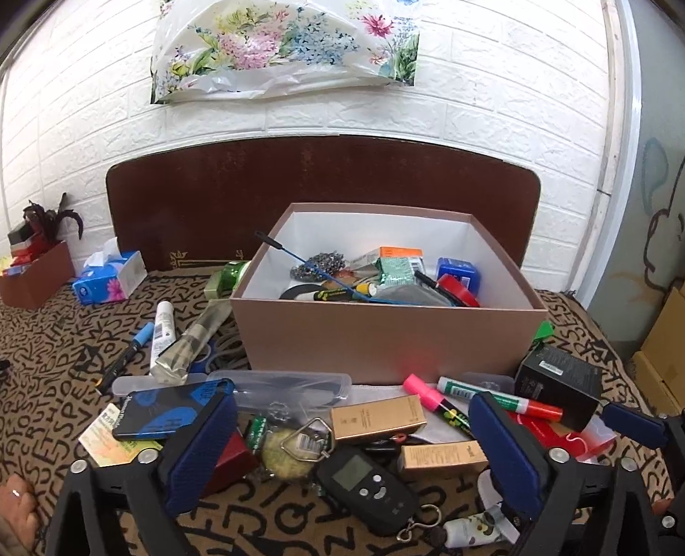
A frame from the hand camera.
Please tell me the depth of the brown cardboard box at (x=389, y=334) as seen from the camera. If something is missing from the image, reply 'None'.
The brown cardboard box at (x=389, y=334) lies at roughly 9.2 inches from the camera.
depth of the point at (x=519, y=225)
Looking through the camera, the point at (x=519, y=225) is about 16.9 inches away.
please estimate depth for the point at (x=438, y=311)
The distance between the lens and the point at (x=438, y=311) is 8.5 inches.
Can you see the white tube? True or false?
true
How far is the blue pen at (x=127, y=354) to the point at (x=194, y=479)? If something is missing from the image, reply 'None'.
The distance separating the blue pen at (x=127, y=354) and the point at (x=194, y=479) is roughly 12.9 inches.
